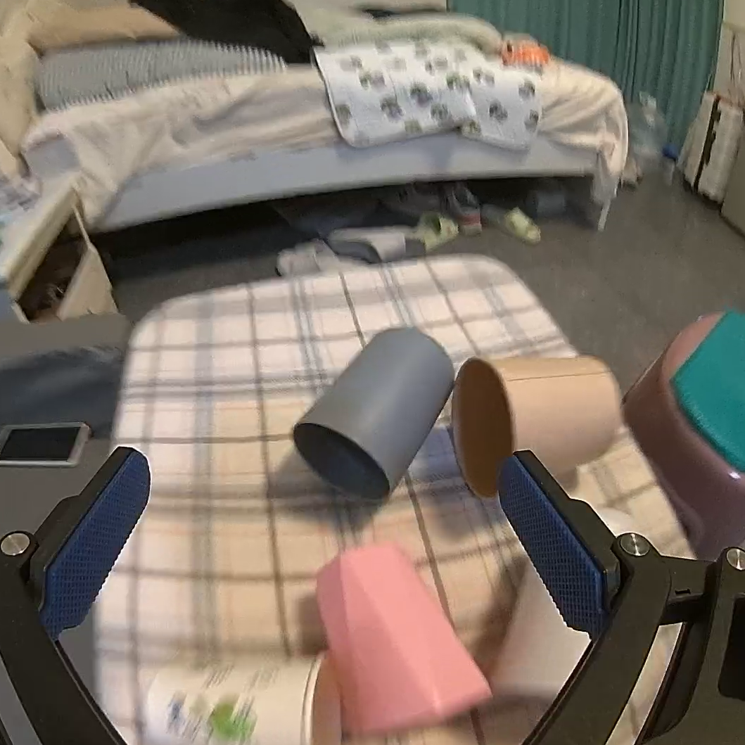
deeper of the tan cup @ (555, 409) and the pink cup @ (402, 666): the tan cup
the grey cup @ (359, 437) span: 4in
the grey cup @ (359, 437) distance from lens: 9in
